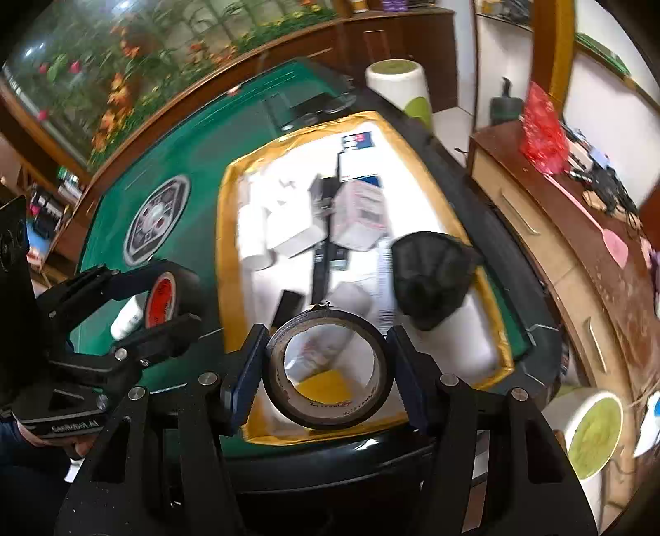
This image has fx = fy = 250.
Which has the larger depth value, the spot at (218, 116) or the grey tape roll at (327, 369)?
The spot at (218, 116)
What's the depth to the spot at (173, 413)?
2.3 inches
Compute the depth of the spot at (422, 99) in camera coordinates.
36.9 inches
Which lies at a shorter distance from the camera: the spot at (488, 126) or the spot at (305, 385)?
The spot at (305, 385)
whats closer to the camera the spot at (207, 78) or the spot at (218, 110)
The spot at (218, 110)
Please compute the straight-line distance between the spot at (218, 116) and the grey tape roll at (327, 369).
23.8 inches
